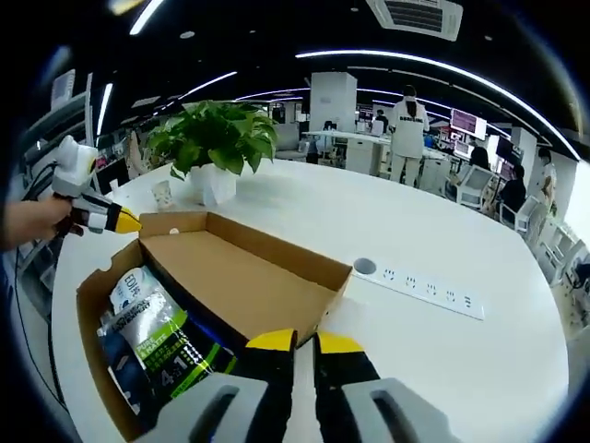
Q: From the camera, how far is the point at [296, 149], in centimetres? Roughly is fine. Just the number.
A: 324
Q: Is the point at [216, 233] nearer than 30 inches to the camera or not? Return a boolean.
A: true
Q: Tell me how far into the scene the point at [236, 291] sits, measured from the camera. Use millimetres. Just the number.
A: 196
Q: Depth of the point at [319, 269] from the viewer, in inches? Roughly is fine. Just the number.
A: 10
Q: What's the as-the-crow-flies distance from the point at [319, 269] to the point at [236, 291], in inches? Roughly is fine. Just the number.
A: 5
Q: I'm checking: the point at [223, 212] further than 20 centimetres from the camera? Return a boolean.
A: true
